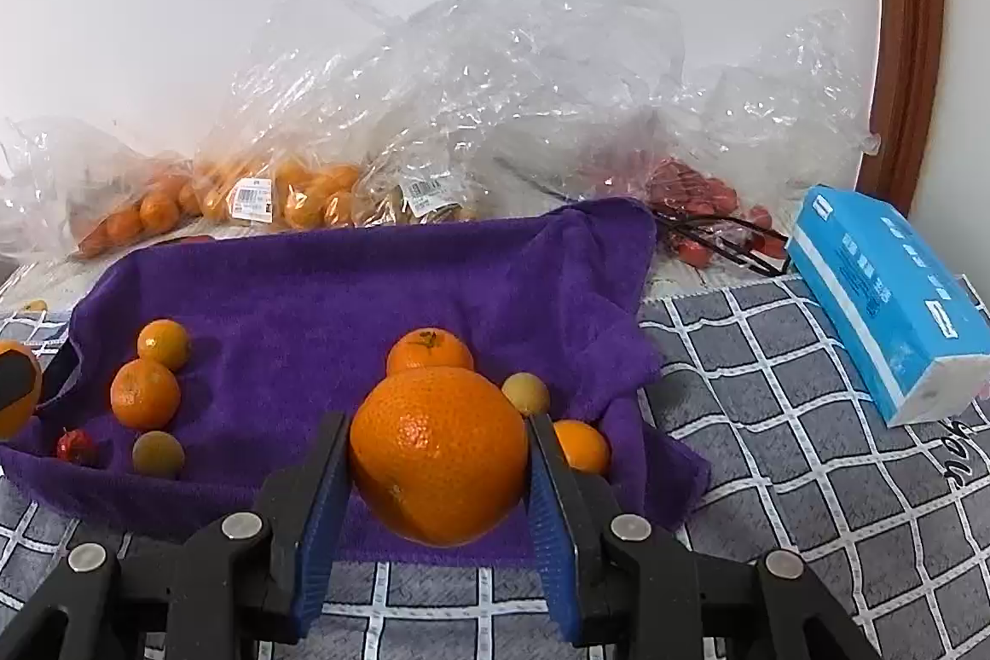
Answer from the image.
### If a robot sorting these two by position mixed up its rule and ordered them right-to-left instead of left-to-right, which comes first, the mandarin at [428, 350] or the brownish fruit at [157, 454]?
the mandarin

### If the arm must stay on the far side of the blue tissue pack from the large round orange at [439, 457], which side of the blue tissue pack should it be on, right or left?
right

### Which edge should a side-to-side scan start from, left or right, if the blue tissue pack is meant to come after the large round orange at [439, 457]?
left

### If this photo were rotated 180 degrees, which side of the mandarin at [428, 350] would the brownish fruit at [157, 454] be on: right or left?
right

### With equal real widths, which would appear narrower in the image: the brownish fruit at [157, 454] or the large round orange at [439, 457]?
the brownish fruit

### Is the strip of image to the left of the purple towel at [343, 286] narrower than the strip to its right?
yes

